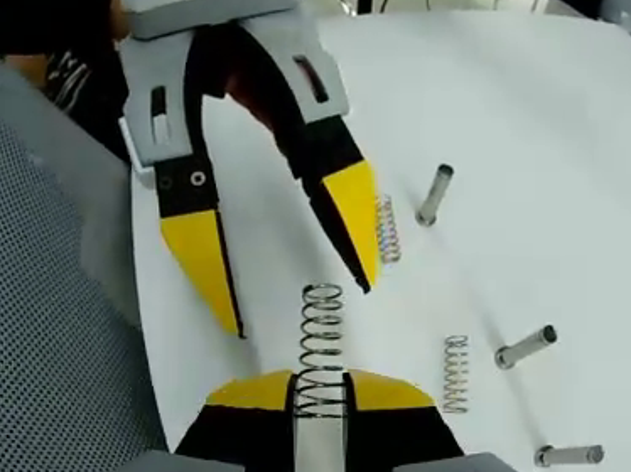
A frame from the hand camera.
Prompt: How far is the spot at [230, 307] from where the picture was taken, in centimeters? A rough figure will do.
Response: about 12 cm

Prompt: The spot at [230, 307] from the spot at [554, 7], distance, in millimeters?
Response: about 4552 mm

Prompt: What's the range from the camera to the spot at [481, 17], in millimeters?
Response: about 500 mm

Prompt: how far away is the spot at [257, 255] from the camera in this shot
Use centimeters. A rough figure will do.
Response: about 26 cm

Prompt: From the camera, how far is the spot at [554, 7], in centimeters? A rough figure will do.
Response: about 272 cm

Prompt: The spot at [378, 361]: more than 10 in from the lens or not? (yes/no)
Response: no

